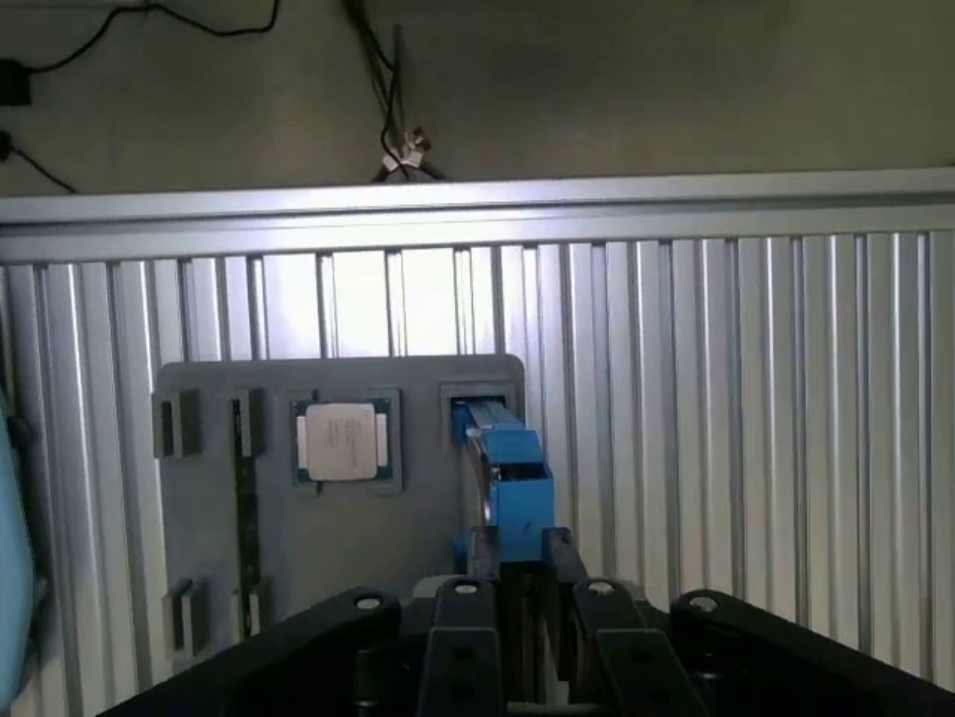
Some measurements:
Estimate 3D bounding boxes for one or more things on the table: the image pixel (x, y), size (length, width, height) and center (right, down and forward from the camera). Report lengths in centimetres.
1. gray plastic board: [314, 545]; [19.8, 16.3, 3.3]; [-7.7, 8.3, 32.3] cm

